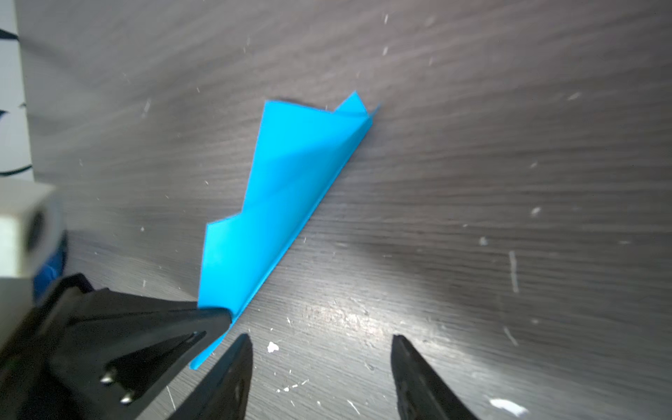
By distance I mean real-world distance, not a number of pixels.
direct distance the point at (53, 96)–the point at (124, 350): 45.4 cm
nearer of the point at (118, 59) and the point at (160, 381): The point at (160, 381)
the point at (105, 389) z-depth: 12.6 cm
the point at (53, 96) vs the point at (124, 350) nearer camera: The point at (124, 350)
straight-line distance the point at (160, 381) to the point at (105, 389): 2.7 cm
deeper object, the point at (553, 398) vs the point at (166, 174): The point at (166, 174)
